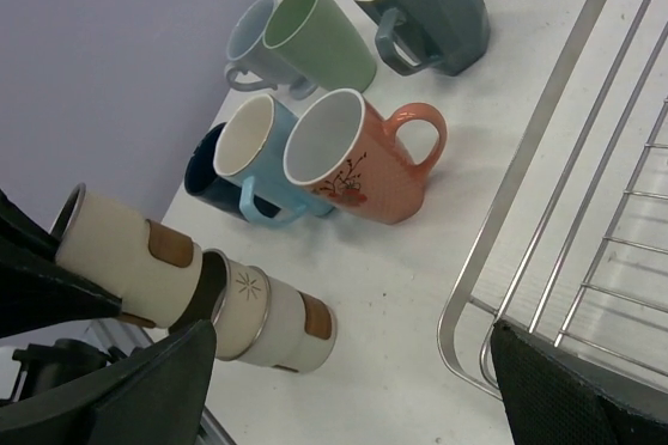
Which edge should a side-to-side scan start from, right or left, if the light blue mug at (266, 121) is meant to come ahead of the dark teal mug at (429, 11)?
left
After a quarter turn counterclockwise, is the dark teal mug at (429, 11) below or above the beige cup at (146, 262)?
above
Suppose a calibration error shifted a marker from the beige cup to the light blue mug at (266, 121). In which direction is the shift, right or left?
right
